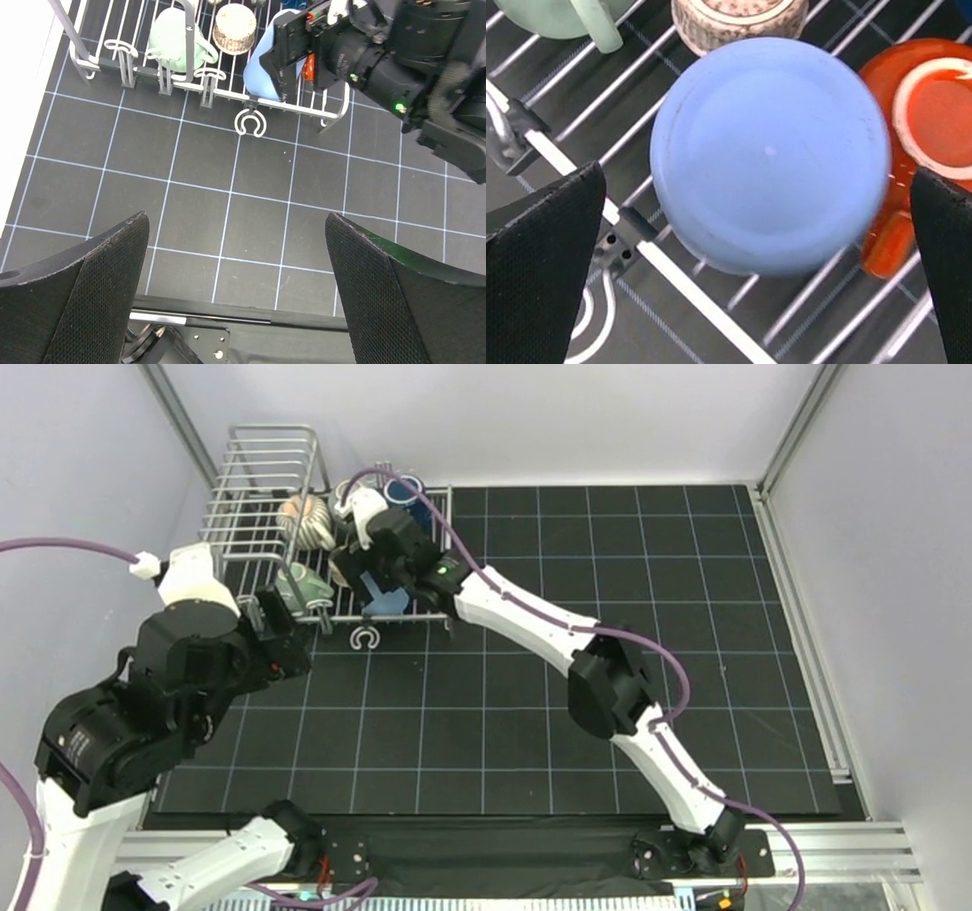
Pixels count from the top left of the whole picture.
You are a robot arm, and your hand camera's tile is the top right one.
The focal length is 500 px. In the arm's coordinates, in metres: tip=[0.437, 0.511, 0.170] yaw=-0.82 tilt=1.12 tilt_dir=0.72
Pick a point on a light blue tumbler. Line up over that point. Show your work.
Light blue tumbler: at (770, 152)
Where the gripper would land: (755, 180)
Error right in the image ≈ 0.005 m
Error up in the image ≈ 0.008 m
Image right, in the arm's axes = (cos(yaw), sin(yaw)) = (cos(-0.82), sin(-0.82)) = (0.682, -0.731)
Image up, in the arm's axes = (-sin(yaw), cos(yaw)) = (0.731, 0.682)
Move = error right × image right + error up × image up = 0.005 × (0.682, -0.731) + 0.008 × (0.731, 0.682) = (0.009, 0.002) m
New position = tip + move = (0.437, 0.511) + (0.009, 0.002) = (0.446, 0.513) m
Length of the move = √(0.009² + 0.002²) = 0.009 m
Lined up before moving (within 0.02 m)? 0.009 < 0.02, so yes
